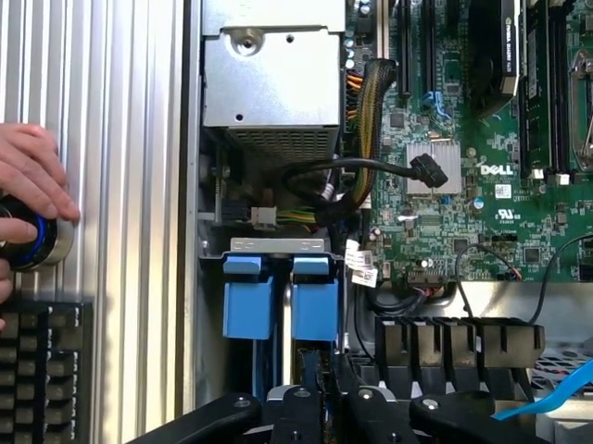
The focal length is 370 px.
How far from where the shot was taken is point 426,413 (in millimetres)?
101

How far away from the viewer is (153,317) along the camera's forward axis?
33.6 centimetres

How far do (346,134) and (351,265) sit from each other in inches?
4.37

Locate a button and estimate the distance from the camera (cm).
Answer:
(43, 243), 31.5 cm

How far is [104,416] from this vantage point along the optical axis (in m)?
0.332

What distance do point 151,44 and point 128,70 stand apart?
3.4 cm

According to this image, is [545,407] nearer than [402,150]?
Yes

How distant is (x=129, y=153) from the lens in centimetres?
34.6

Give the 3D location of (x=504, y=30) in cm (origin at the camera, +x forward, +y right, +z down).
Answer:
(24.1, 13.9, -13.1)

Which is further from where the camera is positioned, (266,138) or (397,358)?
(397,358)

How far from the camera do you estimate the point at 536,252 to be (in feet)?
0.987

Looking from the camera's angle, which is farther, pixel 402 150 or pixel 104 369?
pixel 104 369

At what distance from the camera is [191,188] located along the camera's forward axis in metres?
0.162

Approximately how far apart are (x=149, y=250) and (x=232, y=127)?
0.214m

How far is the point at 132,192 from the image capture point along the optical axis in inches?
13.52

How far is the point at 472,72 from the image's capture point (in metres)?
0.287

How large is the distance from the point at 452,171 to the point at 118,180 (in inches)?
11.84

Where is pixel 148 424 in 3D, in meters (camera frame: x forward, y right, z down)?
(0.332, -0.135, 0.182)
